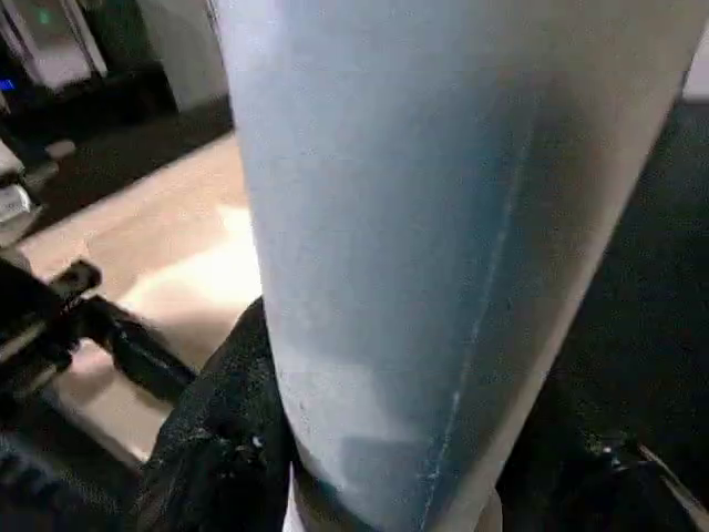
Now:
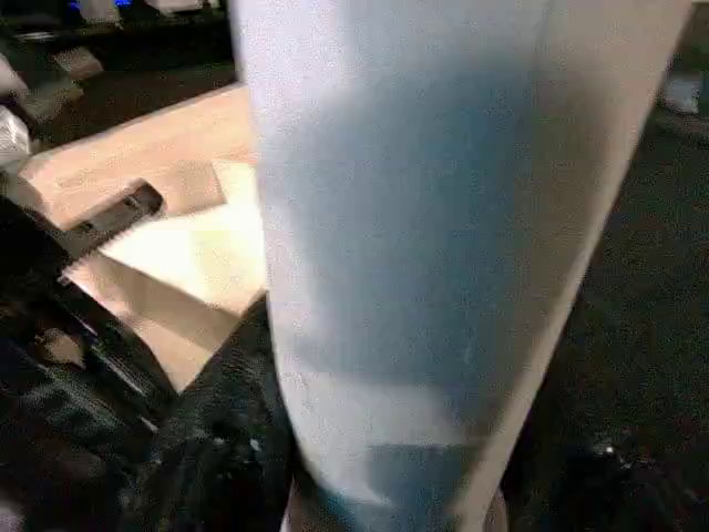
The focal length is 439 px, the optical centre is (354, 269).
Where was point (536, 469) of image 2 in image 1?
on the gripper
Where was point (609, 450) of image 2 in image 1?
on the gripper
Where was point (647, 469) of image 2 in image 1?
on the gripper
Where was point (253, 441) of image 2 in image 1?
on the gripper
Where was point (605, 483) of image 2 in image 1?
on the gripper
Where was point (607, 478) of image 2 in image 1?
on the gripper
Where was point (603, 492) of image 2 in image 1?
on the gripper
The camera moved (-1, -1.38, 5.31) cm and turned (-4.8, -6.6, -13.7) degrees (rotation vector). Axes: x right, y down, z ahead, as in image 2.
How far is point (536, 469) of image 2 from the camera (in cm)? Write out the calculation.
In image 1: it moves with the camera, so can't triangulate
Estimated depth: about 7.0 cm
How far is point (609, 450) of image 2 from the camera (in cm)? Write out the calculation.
In image 1: it moves with the camera, so can't triangulate
Estimated depth: about 6.1 cm
